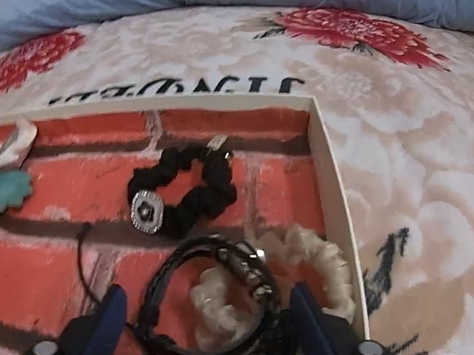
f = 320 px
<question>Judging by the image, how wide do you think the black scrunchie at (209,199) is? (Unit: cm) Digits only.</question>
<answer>5.9</answer>
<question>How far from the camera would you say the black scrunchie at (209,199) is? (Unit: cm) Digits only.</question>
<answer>16.9</answer>
